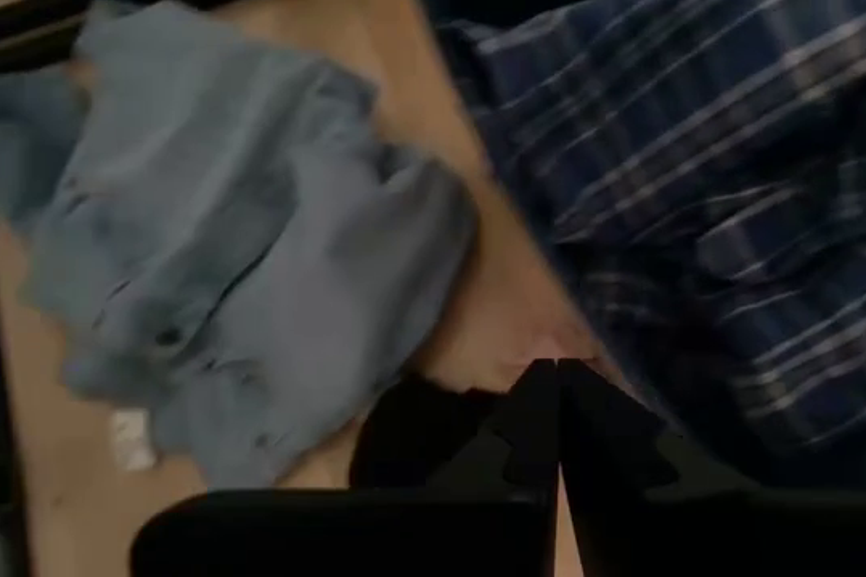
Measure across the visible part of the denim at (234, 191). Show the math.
Physical size: about 32.2 cm
Endpoints: (69, 345), (357, 77)
Size in pixels = sqrt((357 - 69)^2 + (345 - 77)^2) = 393 px
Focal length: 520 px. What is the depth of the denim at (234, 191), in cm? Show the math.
Depth = focal length * physical size / size in pixels = 520 * 32.2 / 393 = 42.6 cm
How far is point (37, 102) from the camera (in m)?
0.500
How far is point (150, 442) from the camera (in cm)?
45.2
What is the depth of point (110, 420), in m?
0.463
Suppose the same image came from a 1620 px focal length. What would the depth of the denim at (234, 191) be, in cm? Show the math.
Depth = focal length * physical size / size in pixels = 1620 * 32.2 / 393 = 132.7 cm
